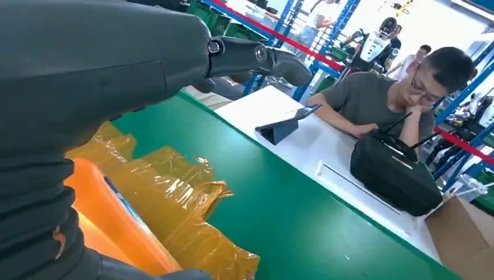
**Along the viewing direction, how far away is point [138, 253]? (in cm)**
24.0 cm

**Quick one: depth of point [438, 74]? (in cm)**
91.8 cm

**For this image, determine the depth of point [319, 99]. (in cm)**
123.8 cm

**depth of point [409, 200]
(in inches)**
29.0 in

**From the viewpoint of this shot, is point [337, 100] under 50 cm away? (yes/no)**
no

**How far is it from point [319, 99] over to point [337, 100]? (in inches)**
3.4 in

